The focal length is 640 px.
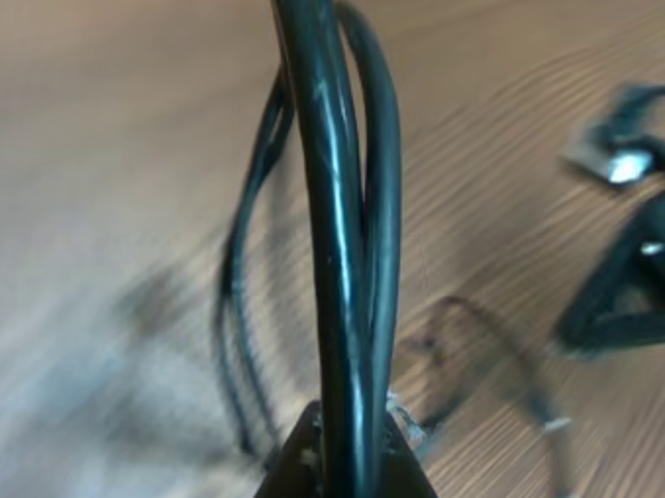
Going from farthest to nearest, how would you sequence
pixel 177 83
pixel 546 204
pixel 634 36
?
pixel 634 36, pixel 546 204, pixel 177 83

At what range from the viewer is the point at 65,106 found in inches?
16.46

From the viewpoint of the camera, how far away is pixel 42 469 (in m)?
0.330

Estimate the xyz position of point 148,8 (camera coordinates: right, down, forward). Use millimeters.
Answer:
(-139, -182, 476)

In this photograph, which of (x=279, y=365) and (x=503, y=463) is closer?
(x=279, y=365)

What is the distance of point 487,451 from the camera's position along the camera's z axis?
16.73 inches

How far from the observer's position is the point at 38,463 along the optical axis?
1.087ft

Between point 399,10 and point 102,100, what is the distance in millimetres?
293

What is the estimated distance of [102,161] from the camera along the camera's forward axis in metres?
0.411

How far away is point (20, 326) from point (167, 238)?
9.7 centimetres

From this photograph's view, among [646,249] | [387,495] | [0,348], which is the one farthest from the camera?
[0,348]

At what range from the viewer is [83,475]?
33.6 cm

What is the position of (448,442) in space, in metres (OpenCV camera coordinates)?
(0.076, 0.125, 0.418)

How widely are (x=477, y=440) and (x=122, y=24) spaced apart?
0.384 meters

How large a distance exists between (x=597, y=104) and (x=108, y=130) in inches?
18.75

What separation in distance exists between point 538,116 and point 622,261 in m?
0.323

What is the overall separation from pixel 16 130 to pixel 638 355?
48.5 cm

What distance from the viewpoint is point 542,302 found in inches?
19.55

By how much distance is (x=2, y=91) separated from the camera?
0.407 meters

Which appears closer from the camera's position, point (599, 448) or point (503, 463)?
point (503, 463)

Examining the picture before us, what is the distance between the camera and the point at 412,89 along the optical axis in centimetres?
54.5

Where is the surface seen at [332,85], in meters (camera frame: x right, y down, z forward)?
(0.000, -0.018, 0.068)

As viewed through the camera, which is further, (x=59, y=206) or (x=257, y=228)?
(x=257, y=228)
